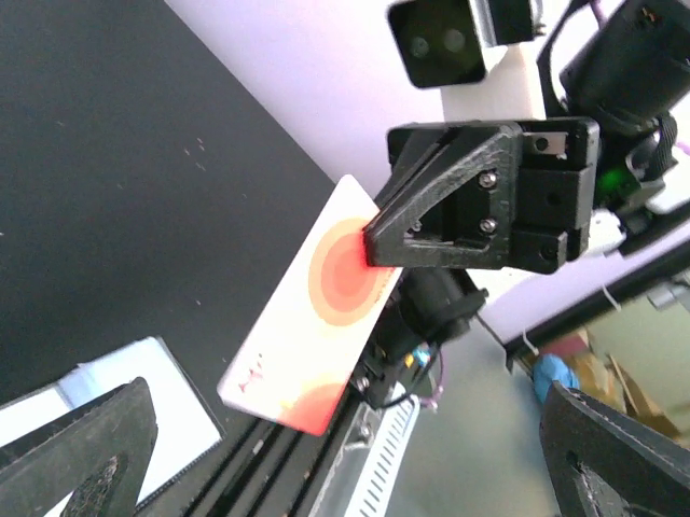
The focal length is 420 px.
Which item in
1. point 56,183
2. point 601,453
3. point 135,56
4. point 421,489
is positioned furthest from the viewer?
point 135,56

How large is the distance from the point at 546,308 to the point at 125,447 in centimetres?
78.9

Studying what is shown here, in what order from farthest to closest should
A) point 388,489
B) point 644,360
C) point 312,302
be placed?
point 644,360 → point 388,489 → point 312,302

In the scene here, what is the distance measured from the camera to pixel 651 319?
2.760 metres

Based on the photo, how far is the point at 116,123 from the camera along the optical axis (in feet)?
1.502

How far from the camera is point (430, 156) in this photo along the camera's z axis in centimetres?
18.0

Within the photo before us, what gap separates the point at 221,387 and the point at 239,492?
0.241 metres

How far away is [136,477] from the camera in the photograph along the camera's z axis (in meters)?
0.088

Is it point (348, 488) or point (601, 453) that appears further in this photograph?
point (348, 488)

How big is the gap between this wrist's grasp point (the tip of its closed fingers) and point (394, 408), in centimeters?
41.7

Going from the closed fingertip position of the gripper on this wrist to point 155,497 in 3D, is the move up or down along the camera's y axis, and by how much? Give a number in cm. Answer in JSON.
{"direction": "down", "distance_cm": 12.2}

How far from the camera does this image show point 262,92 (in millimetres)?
804

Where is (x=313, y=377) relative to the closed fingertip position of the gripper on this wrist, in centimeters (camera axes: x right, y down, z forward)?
(-1.2, 0.7, 5.2)

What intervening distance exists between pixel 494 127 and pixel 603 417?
0.132 metres

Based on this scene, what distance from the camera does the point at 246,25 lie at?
768mm

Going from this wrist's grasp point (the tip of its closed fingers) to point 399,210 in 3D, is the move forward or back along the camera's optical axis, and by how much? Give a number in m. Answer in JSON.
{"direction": "forward", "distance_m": 0.064}

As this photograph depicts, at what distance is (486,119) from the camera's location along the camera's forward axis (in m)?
0.206

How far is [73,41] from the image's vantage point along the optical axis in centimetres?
49.0

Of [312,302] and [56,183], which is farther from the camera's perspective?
[56,183]

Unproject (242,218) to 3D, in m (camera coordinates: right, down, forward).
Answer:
(-0.124, -0.052, 0.506)

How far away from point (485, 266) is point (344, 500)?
281mm

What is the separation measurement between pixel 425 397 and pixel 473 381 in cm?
15.2

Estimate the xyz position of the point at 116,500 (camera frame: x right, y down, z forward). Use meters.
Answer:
(-0.044, 0.046, 0.081)

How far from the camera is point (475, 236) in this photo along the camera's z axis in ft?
0.632

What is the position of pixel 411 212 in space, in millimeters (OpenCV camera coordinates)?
(25, -19, 162)

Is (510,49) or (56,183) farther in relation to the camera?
(56,183)
